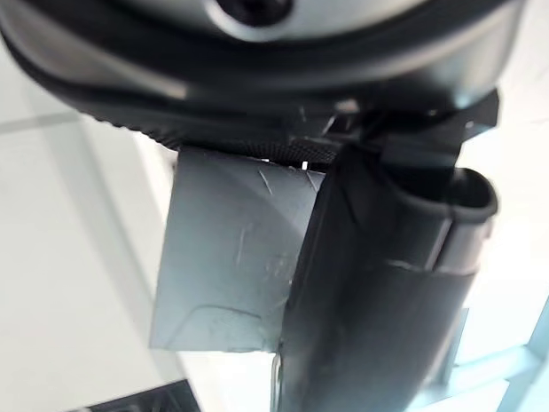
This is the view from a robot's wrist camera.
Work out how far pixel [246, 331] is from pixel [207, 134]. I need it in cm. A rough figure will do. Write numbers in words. six centimetres
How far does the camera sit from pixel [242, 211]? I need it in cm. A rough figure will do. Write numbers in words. nine centimetres
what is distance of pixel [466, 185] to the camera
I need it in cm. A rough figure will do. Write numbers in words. five centimetres
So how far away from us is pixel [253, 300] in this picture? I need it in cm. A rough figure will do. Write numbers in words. eight centimetres
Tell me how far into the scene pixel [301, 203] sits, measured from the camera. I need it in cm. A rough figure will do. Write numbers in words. nine centimetres
